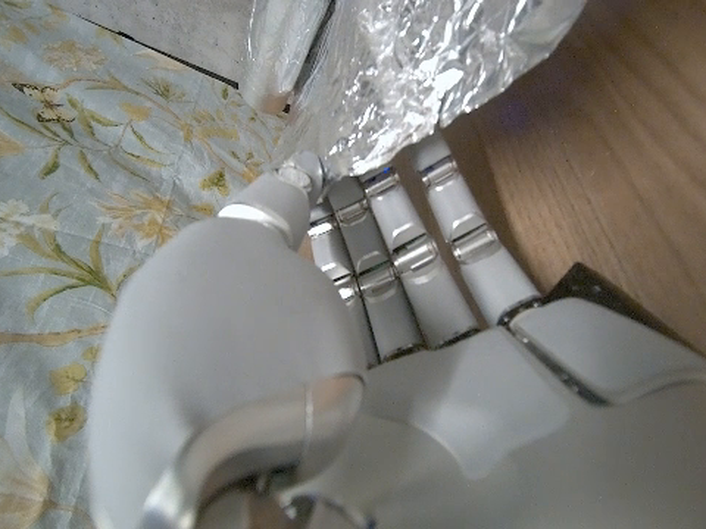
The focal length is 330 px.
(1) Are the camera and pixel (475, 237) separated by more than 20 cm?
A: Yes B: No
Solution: B
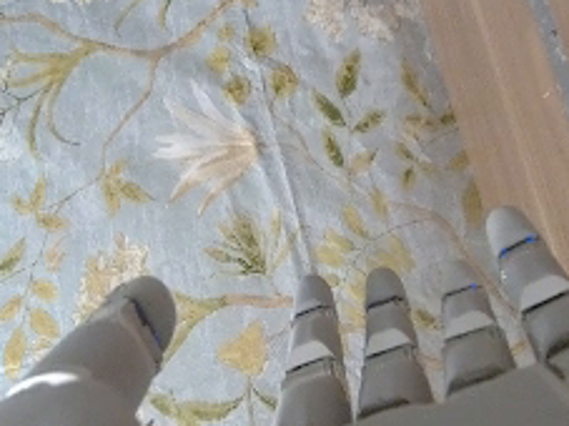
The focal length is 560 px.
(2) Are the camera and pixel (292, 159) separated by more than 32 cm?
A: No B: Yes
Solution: B
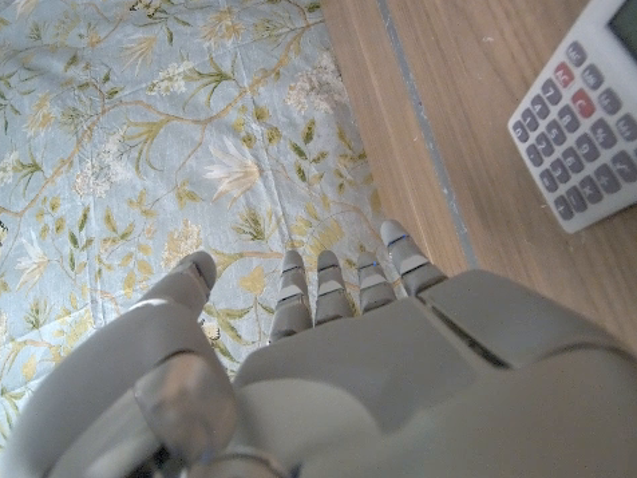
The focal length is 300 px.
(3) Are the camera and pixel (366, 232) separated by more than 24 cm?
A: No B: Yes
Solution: B
